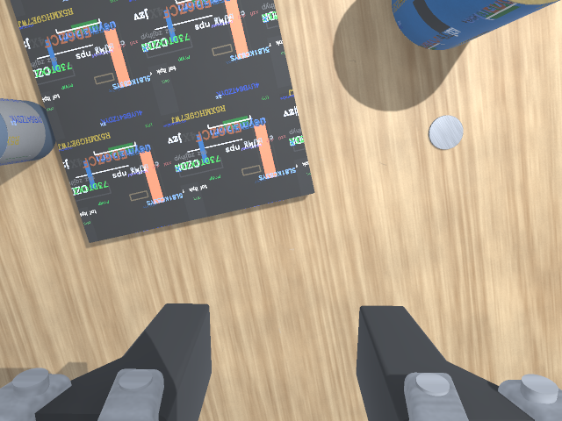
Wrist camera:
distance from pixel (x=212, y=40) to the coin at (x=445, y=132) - 17 centimeters
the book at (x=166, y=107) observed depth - 28 centimeters
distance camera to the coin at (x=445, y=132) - 30 centimeters
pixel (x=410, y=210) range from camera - 32 centimeters
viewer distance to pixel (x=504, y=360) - 34 centimeters
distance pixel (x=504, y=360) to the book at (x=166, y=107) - 32 centimeters
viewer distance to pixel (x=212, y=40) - 28 centimeters
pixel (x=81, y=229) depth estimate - 32 centimeters
